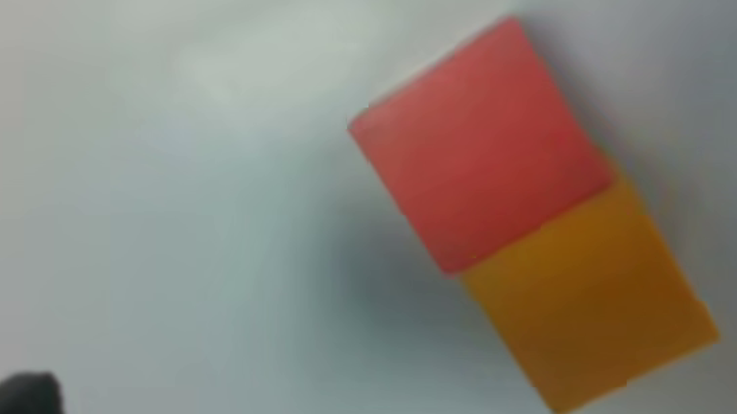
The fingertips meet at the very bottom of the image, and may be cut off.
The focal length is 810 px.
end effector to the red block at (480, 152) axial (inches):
2.2
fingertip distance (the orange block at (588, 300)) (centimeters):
6.6
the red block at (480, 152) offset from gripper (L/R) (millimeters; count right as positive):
19
